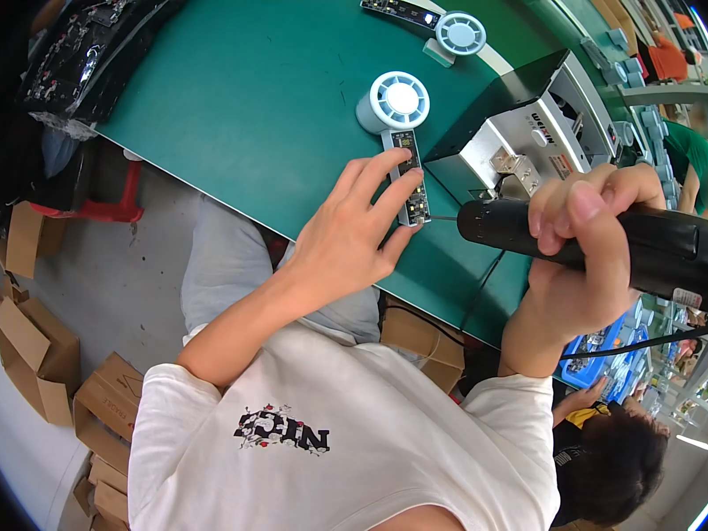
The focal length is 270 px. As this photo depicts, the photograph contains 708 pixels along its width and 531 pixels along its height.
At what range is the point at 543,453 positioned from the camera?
18.7cm

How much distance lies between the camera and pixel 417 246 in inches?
12.18

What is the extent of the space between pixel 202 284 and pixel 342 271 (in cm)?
33.5

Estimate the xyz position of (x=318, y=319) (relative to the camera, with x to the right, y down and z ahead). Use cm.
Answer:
(-6.0, 9.0, 44.8)

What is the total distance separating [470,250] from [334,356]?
0.737 ft

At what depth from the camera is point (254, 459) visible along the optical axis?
17.5cm

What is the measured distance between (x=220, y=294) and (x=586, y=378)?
885mm

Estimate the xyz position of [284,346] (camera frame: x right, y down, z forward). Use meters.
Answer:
(-0.101, 0.115, 0.371)

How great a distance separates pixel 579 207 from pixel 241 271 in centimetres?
49.2

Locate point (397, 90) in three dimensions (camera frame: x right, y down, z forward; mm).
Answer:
(37, -157, 205)

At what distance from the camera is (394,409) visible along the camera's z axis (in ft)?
0.870

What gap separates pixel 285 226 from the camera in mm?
266

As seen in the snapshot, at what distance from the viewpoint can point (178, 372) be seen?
247mm

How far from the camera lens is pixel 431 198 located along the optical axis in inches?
11.55

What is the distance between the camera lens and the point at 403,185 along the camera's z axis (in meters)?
0.224

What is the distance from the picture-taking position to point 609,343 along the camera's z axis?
0.466 meters

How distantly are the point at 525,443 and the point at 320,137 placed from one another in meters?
0.398

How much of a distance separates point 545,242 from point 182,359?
1.224 ft
